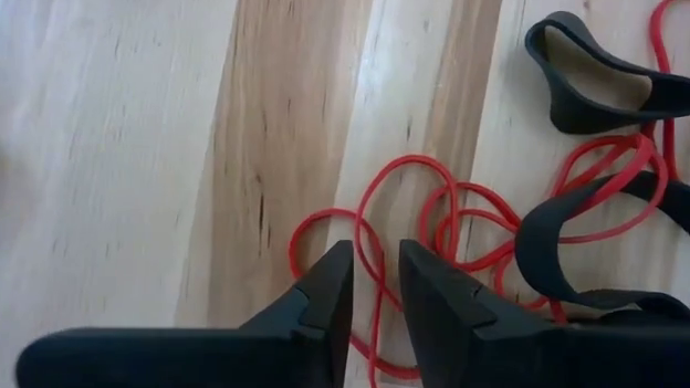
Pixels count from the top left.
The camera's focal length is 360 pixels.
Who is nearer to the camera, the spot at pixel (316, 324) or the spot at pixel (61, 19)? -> the spot at pixel (316, 324)
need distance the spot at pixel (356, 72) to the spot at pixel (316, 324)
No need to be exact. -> 9 cm
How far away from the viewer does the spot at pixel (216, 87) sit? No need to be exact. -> 12 cm
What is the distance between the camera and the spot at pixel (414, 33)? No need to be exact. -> 12 cm
